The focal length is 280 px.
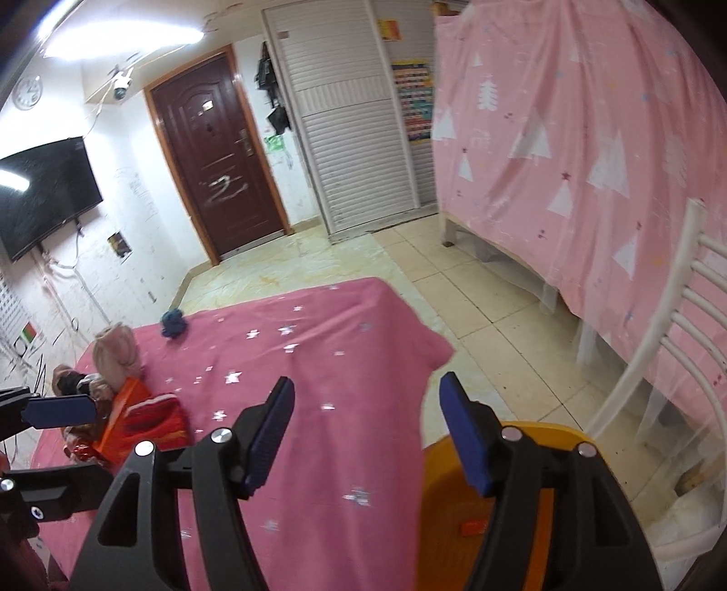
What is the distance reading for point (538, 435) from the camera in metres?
0.224

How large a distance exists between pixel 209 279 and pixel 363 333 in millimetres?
2572

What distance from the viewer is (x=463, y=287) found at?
1.436m

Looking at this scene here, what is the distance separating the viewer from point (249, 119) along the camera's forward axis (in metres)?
1.877

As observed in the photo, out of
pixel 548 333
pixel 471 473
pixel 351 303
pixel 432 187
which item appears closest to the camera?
pixel 471 473

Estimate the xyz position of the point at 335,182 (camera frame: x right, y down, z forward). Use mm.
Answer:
(-216, -954, 1905)

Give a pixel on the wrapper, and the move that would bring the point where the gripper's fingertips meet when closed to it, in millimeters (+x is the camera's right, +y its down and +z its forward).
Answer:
(150, 423), offset (-169, 52, 28)

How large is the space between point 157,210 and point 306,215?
1548mm

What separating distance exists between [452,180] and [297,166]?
1531 mm

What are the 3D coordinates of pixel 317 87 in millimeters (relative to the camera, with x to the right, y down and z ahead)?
(-322, -1531, 1439)

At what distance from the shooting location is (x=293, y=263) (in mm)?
2103

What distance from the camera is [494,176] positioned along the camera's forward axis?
108.6cm

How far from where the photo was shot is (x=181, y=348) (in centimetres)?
26.4

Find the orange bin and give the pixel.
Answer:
(448, 509)

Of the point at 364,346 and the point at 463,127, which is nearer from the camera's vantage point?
the point at 364,346

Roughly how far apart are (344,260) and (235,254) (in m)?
1.358

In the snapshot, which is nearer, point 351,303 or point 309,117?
point 351,303

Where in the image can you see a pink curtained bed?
(591, 150)

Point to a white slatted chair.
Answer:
(647, 352)

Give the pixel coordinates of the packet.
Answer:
(125, 396)

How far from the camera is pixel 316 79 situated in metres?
1.397

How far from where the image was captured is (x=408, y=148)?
6.169 ft
